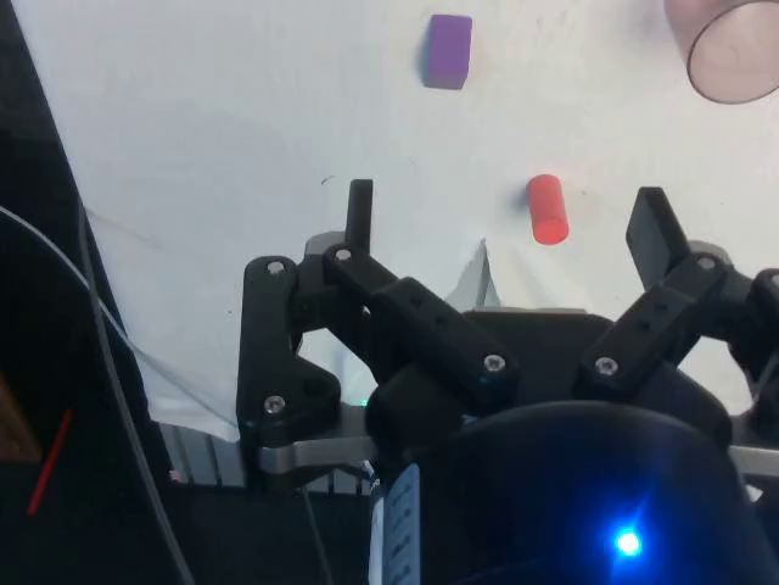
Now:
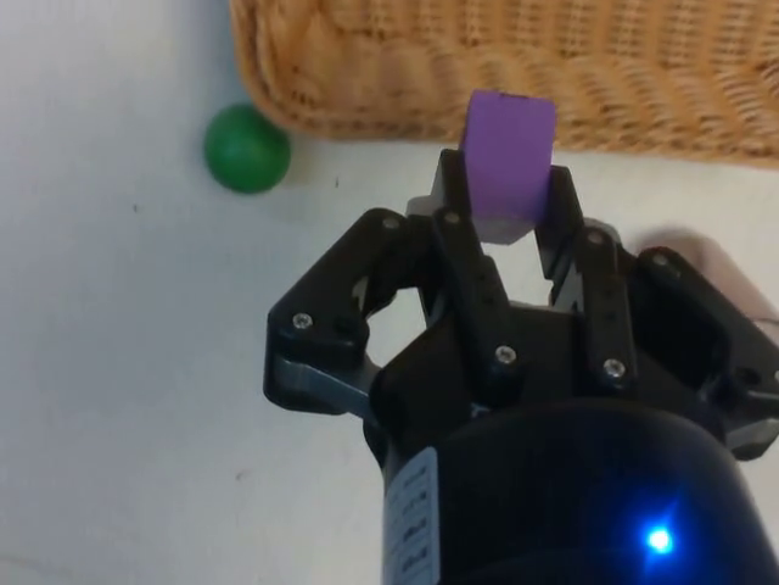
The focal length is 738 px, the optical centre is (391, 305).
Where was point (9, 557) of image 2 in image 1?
[131, 246]
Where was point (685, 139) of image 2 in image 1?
out of view
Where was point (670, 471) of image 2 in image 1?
on the gripper
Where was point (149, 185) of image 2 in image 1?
out of view
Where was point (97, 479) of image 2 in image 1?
[201, 175]
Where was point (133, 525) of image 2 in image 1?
[230, 221]
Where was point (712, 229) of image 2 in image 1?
out of view
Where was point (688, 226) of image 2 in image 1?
out of view
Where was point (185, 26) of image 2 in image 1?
out of view
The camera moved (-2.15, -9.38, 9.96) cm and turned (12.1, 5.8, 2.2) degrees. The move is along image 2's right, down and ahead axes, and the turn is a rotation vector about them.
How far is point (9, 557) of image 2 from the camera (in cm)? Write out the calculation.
Same point in image 1: (131, 246)
Lens distortion: small
Without the rotation = (131, 246) rotated by (-12.1, -5.8, -2.2) degrees = (42, 416)
Shift in y = 416 - 557 = -141 px
Pixels from centre = 416 - 305 = 111 px
Depth = (focal length * move down - pixels from centre * move ahead) / shift = (738 * (-9.38) - 111 * 9.96) / (-141) = (-6922.44 - 1105.56) / (-141) = -8028 / (-141) = 56.9 cm
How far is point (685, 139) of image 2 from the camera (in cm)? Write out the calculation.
Same point in image 1: out of view, so can't triangulate
Depth ~ 34.0 cm
